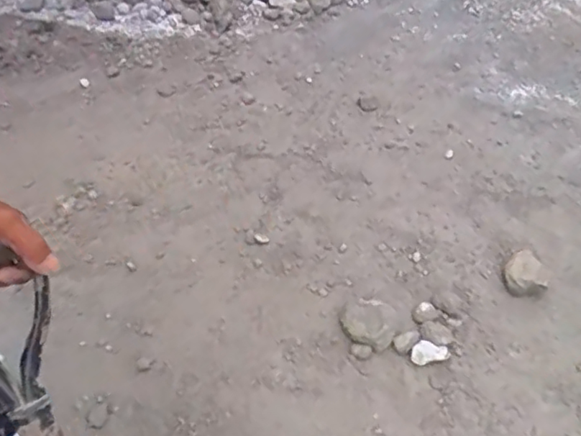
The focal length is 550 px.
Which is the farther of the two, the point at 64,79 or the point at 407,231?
the point at 64,79

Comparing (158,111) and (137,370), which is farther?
(158,111)

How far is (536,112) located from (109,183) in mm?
1399

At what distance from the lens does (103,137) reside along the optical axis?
1849 millimetres

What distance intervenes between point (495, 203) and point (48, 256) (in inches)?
50.52

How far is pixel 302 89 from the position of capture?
6.509 feet

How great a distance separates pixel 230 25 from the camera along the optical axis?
227.1 cm

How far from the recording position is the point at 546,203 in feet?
5.095

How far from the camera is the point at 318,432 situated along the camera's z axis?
109.6cm

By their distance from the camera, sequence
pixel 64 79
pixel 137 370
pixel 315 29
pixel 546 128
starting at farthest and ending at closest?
pixel 315 29 > pixel 64 79 > pixel 546 128 > pixel 137 370

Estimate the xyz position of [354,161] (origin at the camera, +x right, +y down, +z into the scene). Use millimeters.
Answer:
(199, -175, 1709)

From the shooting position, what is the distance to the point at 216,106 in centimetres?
193.6

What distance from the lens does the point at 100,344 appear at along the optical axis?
1.231 m

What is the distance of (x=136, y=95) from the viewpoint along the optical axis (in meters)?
2.000

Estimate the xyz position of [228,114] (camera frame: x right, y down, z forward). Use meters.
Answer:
(-0.216, -0.360, 1.903)

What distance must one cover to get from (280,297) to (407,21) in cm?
157.9

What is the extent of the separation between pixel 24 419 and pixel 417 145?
144.4 centimetres

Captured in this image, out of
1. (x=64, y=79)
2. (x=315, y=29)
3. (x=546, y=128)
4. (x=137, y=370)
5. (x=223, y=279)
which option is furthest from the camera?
(x=315, y=29)

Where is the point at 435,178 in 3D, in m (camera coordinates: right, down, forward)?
(0.418, -0.115, 1.601)

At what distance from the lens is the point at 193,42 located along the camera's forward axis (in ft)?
7.310

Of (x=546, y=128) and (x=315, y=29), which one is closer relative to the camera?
(x=546, y=128)

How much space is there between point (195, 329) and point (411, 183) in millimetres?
755

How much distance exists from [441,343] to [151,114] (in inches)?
49.37
